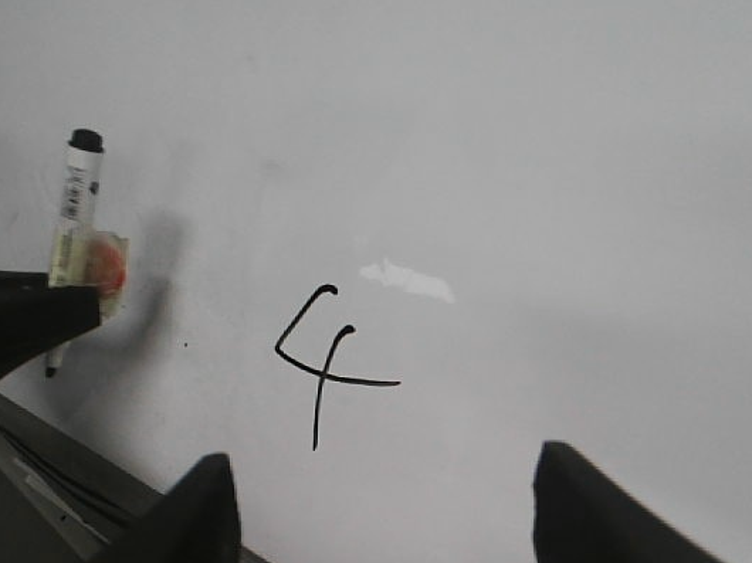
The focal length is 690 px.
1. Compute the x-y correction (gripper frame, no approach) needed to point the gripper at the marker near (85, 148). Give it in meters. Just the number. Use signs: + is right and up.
-0.139, 0.027
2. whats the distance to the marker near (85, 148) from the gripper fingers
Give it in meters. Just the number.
0.279
